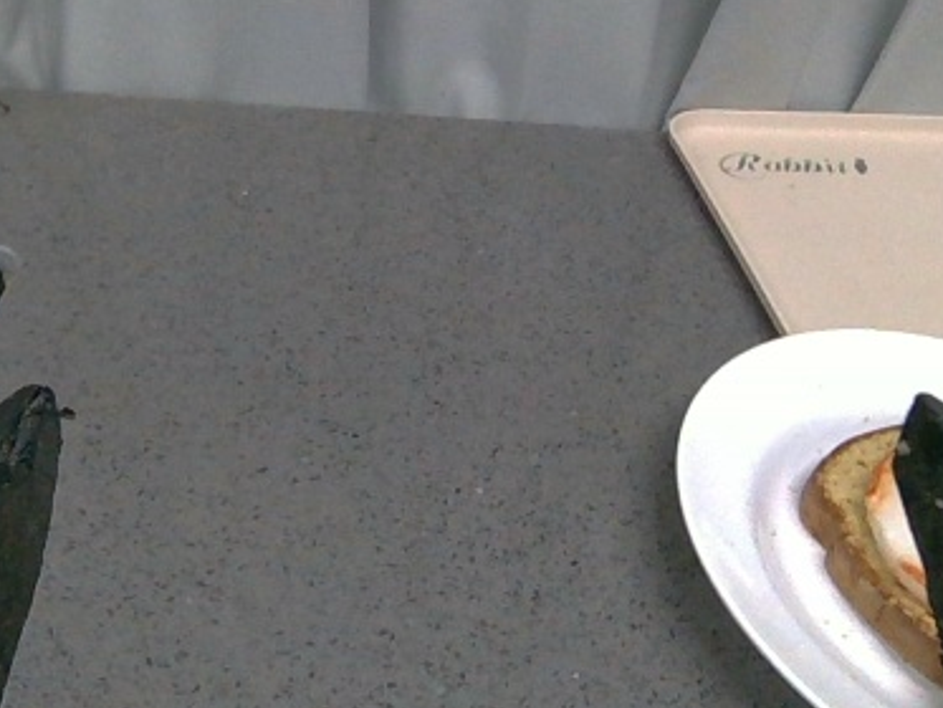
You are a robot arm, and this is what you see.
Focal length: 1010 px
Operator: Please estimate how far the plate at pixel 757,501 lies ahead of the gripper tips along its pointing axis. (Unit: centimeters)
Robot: 21.2
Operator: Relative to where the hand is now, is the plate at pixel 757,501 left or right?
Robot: right
